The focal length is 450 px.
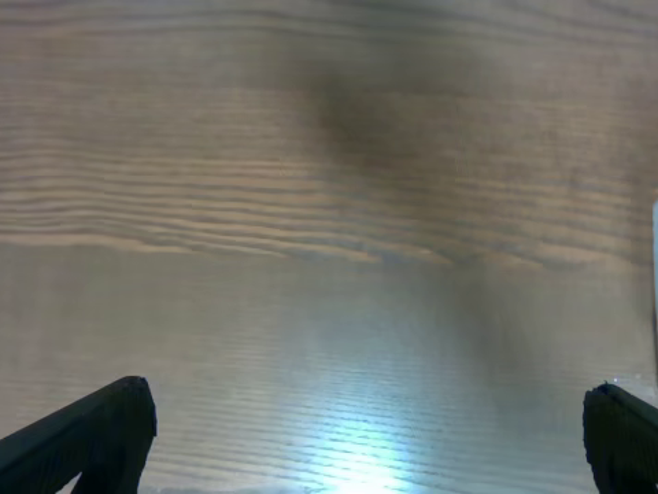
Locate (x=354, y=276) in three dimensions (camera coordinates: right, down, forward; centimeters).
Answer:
(2.2, 2.4, 36.6)

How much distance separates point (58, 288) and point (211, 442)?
18.4 centimetres

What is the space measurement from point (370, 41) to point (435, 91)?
7.2 cm

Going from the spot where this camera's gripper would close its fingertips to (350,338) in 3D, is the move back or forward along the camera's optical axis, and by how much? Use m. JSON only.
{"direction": "forward", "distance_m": 0.267}

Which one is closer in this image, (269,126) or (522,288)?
(522,288)

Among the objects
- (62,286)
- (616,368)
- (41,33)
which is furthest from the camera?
(41,33)

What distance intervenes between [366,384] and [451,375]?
2.70 inches

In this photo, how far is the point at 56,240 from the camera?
40.2 cm

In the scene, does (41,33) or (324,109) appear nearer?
(324,109)

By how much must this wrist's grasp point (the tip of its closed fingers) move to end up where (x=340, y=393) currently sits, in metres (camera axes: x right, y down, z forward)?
(0.002, 0.084, 0.263)

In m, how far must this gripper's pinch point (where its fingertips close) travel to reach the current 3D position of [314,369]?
0.277

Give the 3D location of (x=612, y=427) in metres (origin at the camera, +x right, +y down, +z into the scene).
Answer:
(0.054, 0.035, 0.080)

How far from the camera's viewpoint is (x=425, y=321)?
1.165 feet

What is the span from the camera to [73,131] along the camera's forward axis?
0.411 m

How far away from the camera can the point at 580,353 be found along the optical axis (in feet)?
1.104

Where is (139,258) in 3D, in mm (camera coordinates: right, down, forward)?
(-159, 10, 391)

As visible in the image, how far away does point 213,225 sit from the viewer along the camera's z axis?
0.386m

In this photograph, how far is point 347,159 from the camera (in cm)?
37.7

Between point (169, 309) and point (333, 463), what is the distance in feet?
0.603

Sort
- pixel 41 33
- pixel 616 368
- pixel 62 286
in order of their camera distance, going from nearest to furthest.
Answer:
pixel 616 368 < pixel 62 286 < pixel 41 33

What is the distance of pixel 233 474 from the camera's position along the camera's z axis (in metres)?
0.363

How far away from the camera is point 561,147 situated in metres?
0.355

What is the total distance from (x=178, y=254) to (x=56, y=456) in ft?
1.073

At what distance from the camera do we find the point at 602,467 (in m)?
0.083

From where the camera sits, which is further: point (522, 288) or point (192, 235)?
point (192, 235)

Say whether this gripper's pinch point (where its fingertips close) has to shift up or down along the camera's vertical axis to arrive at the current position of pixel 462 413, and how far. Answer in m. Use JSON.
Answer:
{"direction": "down", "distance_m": 0.098}

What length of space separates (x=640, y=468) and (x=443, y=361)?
28.6 centimetres
